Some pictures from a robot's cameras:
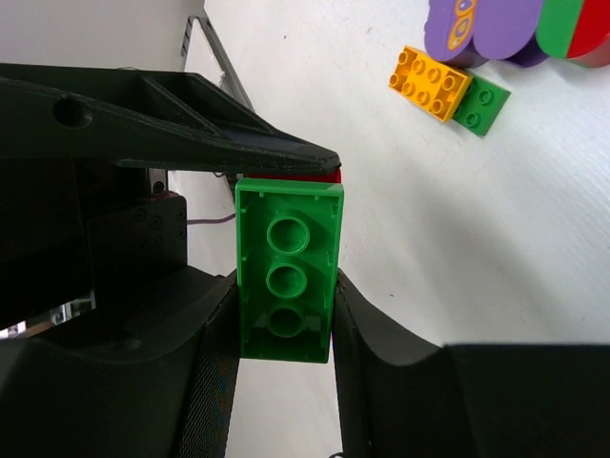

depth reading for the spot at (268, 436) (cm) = 61
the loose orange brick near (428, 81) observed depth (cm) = 26
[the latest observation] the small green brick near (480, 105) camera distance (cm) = 25
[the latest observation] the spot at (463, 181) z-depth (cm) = 28
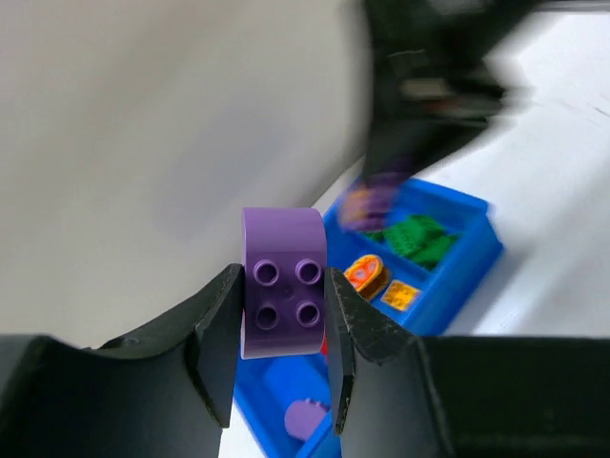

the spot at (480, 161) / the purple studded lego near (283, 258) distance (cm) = 47
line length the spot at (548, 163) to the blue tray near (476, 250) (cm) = 17
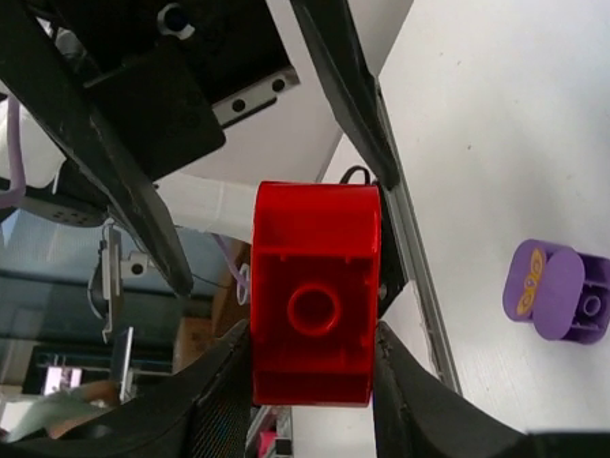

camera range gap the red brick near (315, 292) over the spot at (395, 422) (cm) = 5
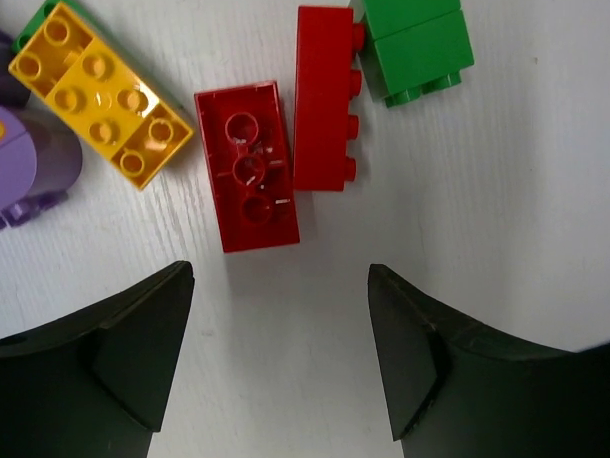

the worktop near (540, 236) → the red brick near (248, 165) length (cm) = 14
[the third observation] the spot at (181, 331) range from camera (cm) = 486
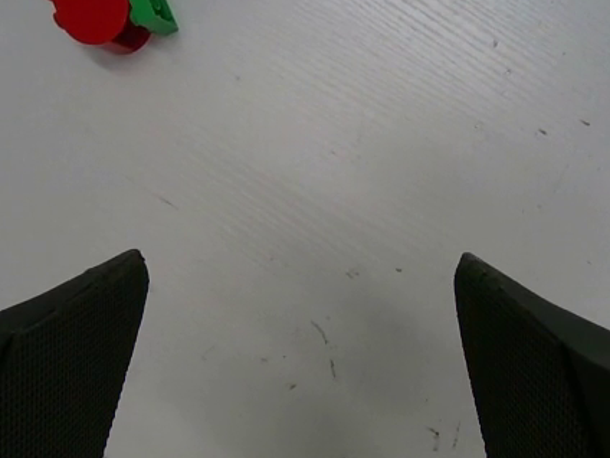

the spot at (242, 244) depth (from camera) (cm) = 32
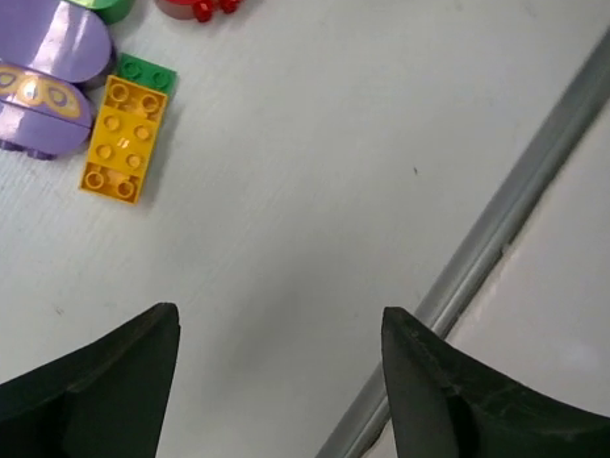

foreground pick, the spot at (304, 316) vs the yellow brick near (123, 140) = yellow brick near (123, 140)
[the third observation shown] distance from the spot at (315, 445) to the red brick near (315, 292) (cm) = 80
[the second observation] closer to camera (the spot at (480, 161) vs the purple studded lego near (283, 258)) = purple studded lego near (283, 258)
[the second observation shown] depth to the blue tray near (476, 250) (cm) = 40
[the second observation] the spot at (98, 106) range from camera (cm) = 49
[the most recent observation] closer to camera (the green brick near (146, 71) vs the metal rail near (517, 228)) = green brick
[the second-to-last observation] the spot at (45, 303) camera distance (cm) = 11
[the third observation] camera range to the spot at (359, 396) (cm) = 14
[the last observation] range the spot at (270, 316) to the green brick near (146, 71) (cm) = 17
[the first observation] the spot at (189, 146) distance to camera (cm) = 11
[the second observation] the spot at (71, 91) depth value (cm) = 47
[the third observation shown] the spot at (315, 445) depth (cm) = 86
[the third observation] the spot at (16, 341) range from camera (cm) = 485
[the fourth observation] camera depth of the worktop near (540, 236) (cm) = 18
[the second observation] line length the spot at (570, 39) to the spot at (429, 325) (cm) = 48
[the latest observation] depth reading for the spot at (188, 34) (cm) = 31
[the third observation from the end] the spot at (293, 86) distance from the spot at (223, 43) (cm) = 3
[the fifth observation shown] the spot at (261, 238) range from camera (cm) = 32
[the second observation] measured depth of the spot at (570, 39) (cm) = 54
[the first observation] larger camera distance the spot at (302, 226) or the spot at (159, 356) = spot at (302, 226)
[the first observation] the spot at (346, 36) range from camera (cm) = 37
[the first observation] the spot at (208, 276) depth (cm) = 18
